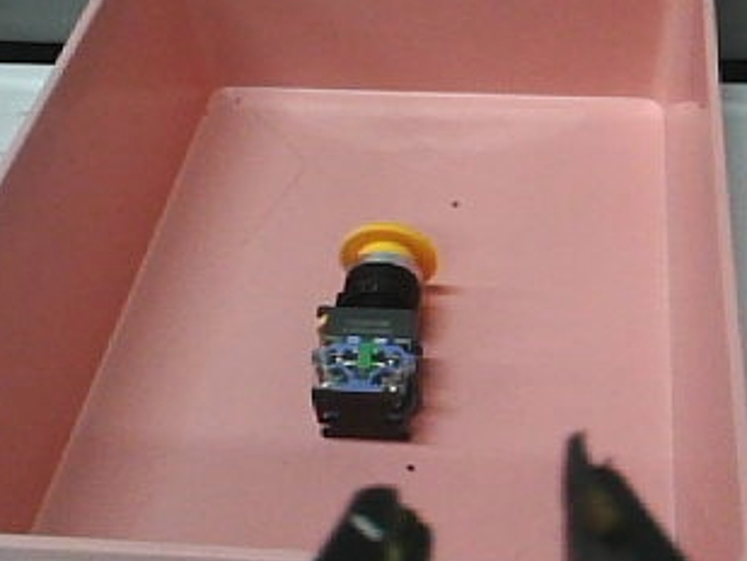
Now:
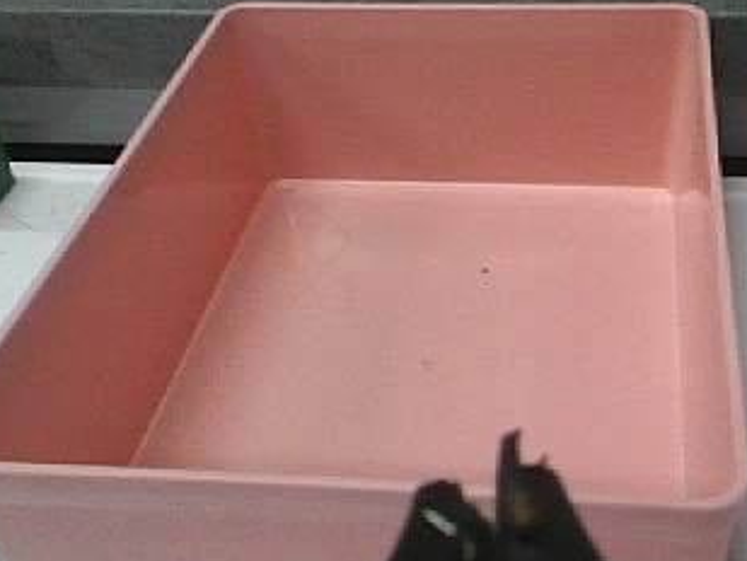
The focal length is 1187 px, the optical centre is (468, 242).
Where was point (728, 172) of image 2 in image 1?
[726, 80]
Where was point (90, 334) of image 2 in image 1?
[11, 320]
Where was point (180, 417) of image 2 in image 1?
[122, 386]
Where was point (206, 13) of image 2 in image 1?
out of view
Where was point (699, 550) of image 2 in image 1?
out of view
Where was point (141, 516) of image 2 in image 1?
out of view
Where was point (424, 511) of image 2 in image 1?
on the gripper
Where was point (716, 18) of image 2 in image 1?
out of view
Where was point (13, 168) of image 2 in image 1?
out of view
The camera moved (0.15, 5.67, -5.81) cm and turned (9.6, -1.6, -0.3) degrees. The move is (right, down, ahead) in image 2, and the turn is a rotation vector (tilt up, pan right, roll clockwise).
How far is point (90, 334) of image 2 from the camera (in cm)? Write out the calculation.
Match in image 1: (11, 320)
Lens distortion: small
With the camera's turn undone = (11, 320) rotated by (-9.6, 1.6, 0.3) degrees = (37, 520)
Shift in y = 520 - 334 = 186 px
Pixels from centre = 520 - 242 = 278 px
Depth = (focal length * move down - pixels from centre * move ahead) / shift = (1187 * 5.67 - 278 * (-5.81)) / 186 = (6730.29 - (-1615.18)) / 186 = 8345.47 / 186 = 44.9 cm
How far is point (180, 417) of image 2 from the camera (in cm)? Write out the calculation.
Match in image 1: (122, 386)
Lens distortion: small
With the camera's turn undone = (122, 386) rotated by (-9.6, 1.6, 0.3) degrees = (145, 590)
Shift in y = 590 - 417 = 173 px
Pixels from centre = 590 - 242 = 348 px
Depth = (focal length * move down - pixels from centre * move ahead) / shift = (1187 * 5.67 - 348 * (-5.81)) / 173 = (6730.29 - (-2021.88)) / 173 = 8752.17 / 173 = 50.6 cm
